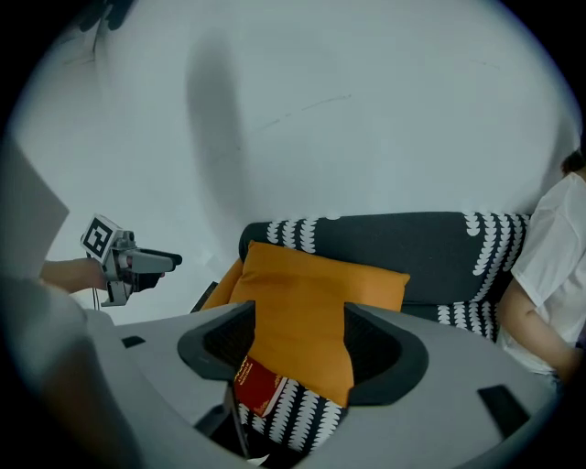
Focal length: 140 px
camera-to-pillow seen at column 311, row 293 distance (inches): 13
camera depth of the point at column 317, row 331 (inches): 11
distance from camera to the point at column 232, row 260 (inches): 36
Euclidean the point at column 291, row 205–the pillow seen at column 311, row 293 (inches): 11
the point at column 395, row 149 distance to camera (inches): 9
